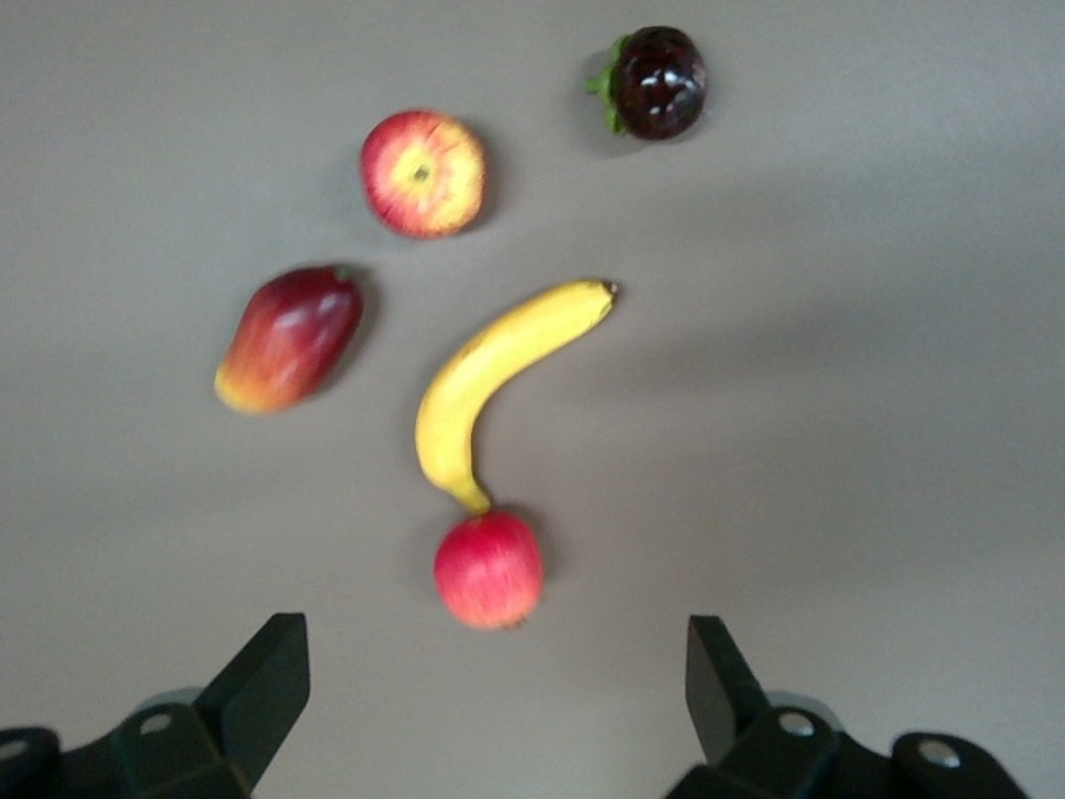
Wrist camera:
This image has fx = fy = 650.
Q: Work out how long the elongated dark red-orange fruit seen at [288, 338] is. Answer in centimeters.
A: 11.5 centimeters.
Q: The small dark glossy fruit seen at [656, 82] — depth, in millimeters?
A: 361 millimeters.
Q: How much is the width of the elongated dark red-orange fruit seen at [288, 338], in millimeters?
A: 66 millimeters.
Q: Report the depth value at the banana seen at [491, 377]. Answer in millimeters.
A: 429 millimeters.
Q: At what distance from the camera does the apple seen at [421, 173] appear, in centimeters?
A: 36.9 centimeters.
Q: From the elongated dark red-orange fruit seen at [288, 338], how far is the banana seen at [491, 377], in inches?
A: 5.2 inches.
